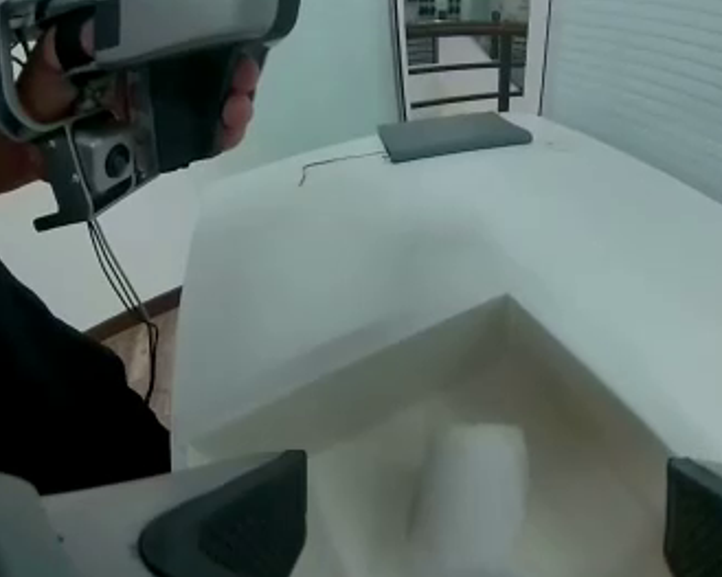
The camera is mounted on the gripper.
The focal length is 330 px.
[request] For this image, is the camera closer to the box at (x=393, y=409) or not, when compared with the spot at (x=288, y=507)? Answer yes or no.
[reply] No.
